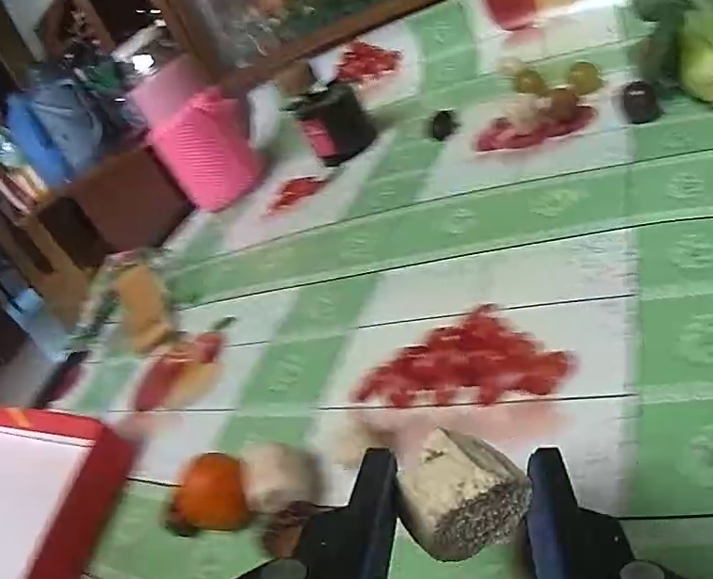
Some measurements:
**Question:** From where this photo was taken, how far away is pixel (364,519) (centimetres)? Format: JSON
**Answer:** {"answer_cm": 9.2}

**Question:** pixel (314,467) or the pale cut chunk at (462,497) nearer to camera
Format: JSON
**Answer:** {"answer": "pale cut chunk at (462,497)"}

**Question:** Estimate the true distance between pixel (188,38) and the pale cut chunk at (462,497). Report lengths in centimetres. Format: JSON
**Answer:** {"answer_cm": 152.7}

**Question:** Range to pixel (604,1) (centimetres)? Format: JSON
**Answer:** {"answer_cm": 42.4}

